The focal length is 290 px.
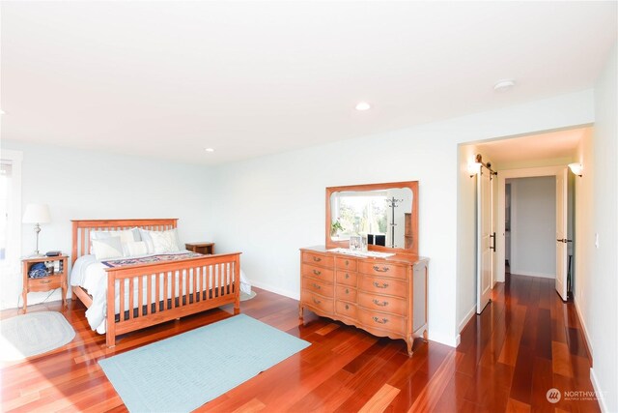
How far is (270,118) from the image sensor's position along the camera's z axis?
302 centimetres

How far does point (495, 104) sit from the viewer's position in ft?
8.57

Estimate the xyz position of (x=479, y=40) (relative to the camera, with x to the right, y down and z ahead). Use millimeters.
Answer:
(973, -949, 1642)

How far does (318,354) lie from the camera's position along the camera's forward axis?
2785 mm

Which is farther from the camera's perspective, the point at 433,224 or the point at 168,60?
the point at 433,224

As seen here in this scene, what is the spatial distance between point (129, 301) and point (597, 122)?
4.54 metres

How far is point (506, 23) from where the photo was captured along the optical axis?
59.1 inches

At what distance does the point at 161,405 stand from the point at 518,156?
5.76m

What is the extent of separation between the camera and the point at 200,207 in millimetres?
6137

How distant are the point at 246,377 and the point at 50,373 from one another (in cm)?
164

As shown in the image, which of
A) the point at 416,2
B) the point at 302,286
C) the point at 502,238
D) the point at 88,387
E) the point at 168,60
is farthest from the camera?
the point at 502,238

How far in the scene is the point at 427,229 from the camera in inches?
126

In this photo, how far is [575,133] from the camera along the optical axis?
11.4 ft

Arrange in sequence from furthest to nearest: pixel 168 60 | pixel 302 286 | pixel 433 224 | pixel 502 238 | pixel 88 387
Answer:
pixel 502 238 → pixel 302 286 → pixel 433 224 → pixel 88 387 → pixel 168 60

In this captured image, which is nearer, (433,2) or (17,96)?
(433,2)

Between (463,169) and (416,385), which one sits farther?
(463,169)

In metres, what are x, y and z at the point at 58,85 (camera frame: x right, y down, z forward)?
(-1.93, -0.93, 2.22)

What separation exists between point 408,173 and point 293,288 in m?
2.55

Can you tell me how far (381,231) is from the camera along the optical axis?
11.7 ft

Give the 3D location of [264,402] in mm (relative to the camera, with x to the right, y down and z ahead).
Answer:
(-325, 1420, 2082)

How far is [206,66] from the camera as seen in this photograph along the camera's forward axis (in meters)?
1.93

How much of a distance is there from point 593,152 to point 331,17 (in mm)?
2616

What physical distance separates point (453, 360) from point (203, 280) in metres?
2.95
